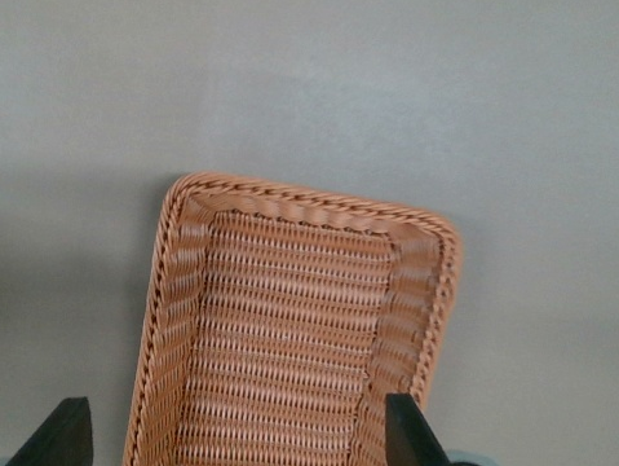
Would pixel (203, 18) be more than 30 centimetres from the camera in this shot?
Yep

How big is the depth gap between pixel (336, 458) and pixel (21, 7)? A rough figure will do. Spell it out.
Nine centimetres

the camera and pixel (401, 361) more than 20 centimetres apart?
Yep

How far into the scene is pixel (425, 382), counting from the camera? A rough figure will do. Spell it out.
Forty-four centimetres

